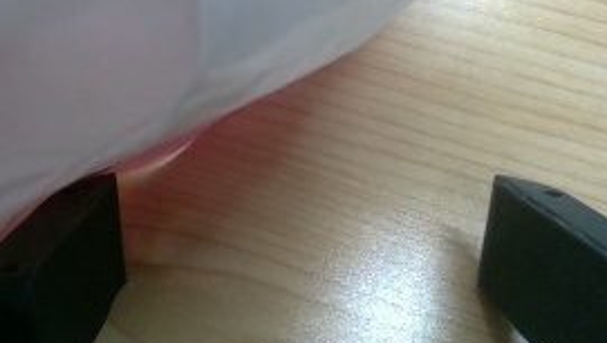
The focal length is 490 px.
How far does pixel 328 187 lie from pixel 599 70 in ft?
0.270

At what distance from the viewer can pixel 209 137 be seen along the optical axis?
120mm

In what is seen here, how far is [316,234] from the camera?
0.355ft

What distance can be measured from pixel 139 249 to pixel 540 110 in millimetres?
104

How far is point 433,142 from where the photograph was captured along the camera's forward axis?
4.82 inches

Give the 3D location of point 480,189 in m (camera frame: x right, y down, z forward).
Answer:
(0.041, 0.004, 0.117)

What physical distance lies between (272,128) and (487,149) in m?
0.052

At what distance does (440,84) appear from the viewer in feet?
0.433

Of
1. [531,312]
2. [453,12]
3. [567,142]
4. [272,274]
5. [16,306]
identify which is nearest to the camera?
[16,306]

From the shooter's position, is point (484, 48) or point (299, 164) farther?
point (484, 48)

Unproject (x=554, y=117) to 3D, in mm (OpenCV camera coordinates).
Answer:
(63, -13, 128)

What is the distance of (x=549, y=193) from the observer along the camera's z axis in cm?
8.5

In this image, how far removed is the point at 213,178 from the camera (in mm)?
114

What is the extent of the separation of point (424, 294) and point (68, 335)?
69 mm

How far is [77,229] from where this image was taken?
0.071m

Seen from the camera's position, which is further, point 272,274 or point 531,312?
point 272,274

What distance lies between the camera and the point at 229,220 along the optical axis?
10.9 cm

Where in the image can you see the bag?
(63, 43)
